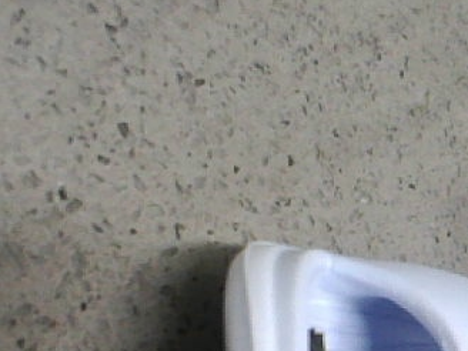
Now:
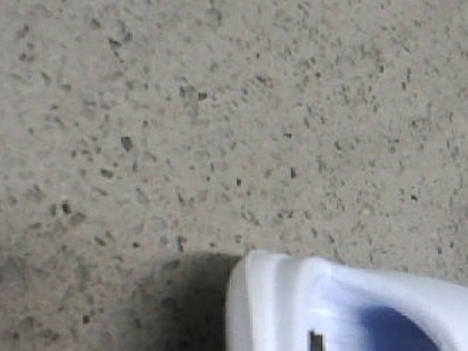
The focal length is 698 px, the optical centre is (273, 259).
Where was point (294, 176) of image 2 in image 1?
[292, 163]
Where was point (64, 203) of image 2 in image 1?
[61, 189]
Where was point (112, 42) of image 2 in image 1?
[108, 27]
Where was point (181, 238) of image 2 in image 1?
[179, 226]
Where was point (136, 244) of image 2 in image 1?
[133, 231]
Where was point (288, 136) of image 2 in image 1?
[286, 123]
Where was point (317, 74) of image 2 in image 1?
[315, 62]
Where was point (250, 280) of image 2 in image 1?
[249, 273]
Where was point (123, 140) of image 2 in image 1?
[120, 126]
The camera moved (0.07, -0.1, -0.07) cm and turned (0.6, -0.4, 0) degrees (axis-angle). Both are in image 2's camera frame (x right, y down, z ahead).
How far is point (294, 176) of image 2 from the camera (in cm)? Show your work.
In image 1: (292, 163)
Lens distortion: small
With the camera's turn undone = (292, 163) rotated by (-0.6, 0.4, 0) degrees = (297, 170)
Shift in y = 170 - 176 = -6 px, too small to triangulate
Depth by eye ≈ 17.8 cm
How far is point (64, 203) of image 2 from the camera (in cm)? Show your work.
In image 1: (61, 189)
Lens distortion: small
With the camera's turn undone = (61, 189) rotated by (-0.6, 0.4, 0) degrees = (67, 197)
Shift in y = 197 - 203 = -6 px, too small to triangulate
Depth by eye ≈ 13.4 cm
